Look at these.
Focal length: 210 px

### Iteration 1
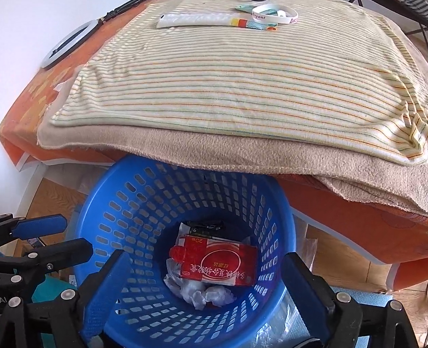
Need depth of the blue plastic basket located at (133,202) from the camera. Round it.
0.30m.

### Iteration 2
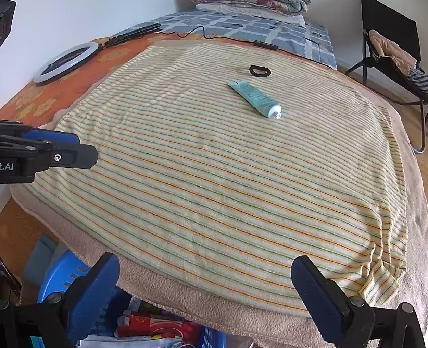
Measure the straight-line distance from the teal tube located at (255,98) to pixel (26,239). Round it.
0.76m.
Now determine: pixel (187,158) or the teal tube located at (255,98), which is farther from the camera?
The teal tube located at (255,98).

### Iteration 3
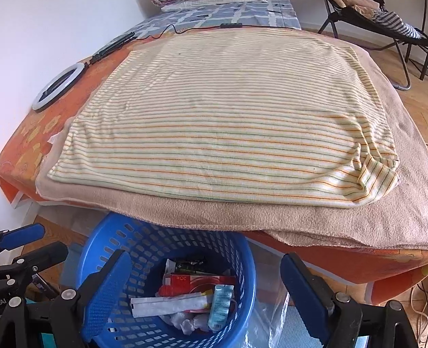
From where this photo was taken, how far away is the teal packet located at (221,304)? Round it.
0.33m.
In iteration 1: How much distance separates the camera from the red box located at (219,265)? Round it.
0.33m.
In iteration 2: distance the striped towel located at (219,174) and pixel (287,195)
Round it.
0.07m.
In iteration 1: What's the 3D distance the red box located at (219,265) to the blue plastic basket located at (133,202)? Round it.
0.18m.
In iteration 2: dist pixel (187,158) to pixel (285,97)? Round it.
0.20m.
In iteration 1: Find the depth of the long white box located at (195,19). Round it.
0.27m.
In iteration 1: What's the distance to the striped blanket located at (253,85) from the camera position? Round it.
0.19m.
